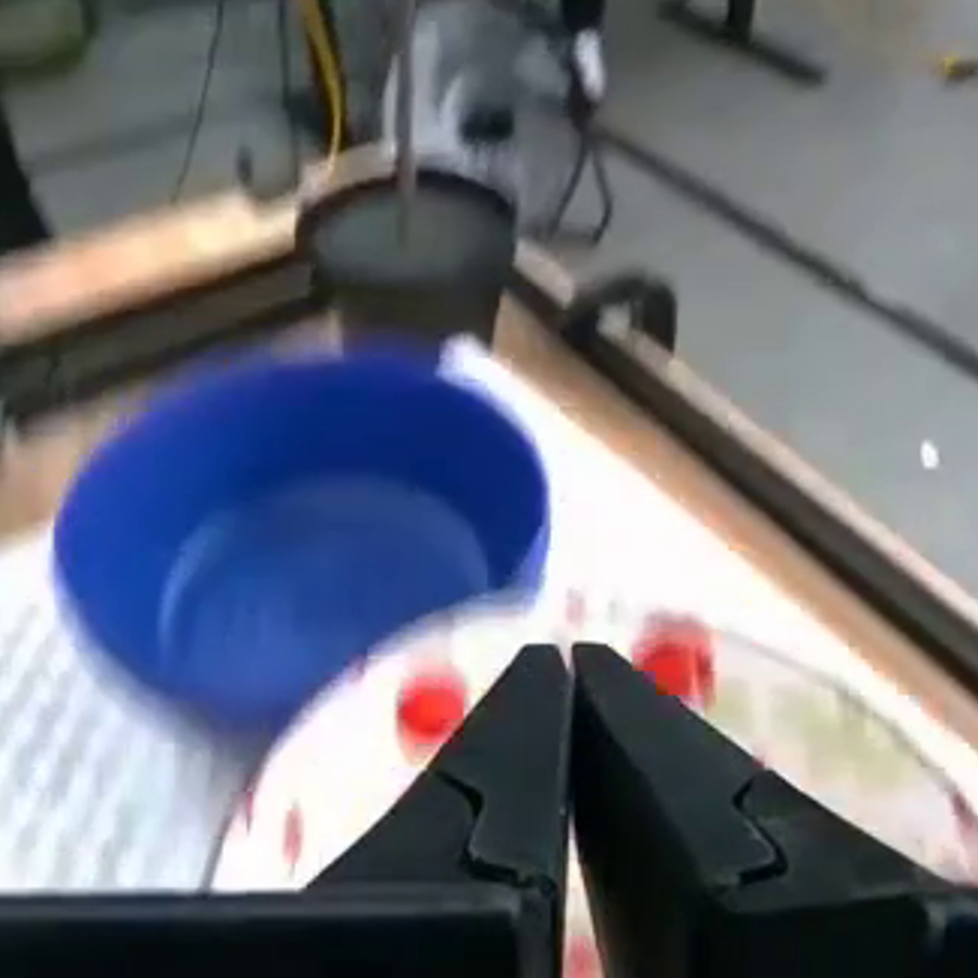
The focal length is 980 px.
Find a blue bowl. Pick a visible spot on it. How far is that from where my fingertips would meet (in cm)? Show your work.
Where the fingertips would meet: pixel (573, 682), depth ≈ 10.9 cm
Blue bowl: pixel (314, 501), depth ≈ 29.6 cm
Ahead = object depth − fingertip depth = 29.6 − 10.9 = 18.7 cm
Right of the fingertips ≈ -6.0 cm
Down from the fingertips ≈ -2.3 cm
Straight-line distance = √(ahead² + right² + down²) = √(18.7² + (-6.0)² + (-2.3)²) = 19.8 cm
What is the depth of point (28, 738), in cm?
26.1
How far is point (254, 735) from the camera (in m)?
0.213
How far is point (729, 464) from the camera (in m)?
0.515
